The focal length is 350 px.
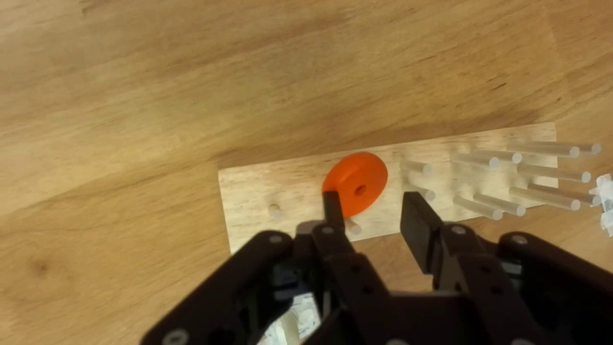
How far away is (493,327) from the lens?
2.90 inches

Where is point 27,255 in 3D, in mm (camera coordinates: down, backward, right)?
(42, -184, -147)

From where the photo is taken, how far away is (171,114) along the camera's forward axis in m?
0.19

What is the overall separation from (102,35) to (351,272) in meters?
0.17

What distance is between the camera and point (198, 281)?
20.3 centimetres

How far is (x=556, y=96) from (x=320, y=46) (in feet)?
0.55

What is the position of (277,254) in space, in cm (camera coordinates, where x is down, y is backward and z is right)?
(2.5, -11.0, -1.0)

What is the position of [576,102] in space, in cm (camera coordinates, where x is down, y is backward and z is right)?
(-4.9, -24.3, 18.5)

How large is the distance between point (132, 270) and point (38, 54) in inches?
4.76

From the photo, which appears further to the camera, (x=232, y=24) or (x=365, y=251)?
(x=365, y=251)

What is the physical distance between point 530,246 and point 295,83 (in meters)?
0.14

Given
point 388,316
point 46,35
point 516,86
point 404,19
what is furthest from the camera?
point 516,86

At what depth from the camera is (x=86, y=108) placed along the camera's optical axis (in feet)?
0.60

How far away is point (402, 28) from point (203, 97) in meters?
0.12

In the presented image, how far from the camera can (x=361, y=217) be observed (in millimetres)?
207

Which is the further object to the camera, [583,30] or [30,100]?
[583,30]

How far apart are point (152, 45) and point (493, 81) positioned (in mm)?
207

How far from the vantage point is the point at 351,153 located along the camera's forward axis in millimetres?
210

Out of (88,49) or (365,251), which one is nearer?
(88,49)

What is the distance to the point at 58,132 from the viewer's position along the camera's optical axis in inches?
7.11

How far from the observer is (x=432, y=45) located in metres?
0.22

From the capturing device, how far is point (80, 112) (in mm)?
182

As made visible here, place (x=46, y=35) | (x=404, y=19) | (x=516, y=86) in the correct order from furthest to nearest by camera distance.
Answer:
(x=516, y=86) → (x=404, y=19) → (x=46, y=35)
